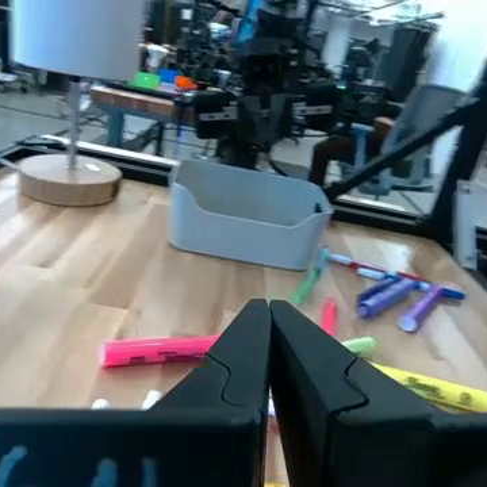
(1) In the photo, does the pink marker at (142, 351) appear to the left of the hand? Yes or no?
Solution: Yes
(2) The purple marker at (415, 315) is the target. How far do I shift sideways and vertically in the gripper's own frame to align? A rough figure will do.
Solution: You'd move 18 cm to the right and 17 cm down.
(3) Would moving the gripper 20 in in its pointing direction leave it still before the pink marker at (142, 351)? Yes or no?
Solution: No
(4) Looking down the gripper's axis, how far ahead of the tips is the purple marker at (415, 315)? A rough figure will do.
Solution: The purple marker at (415, 315): 32 cm.
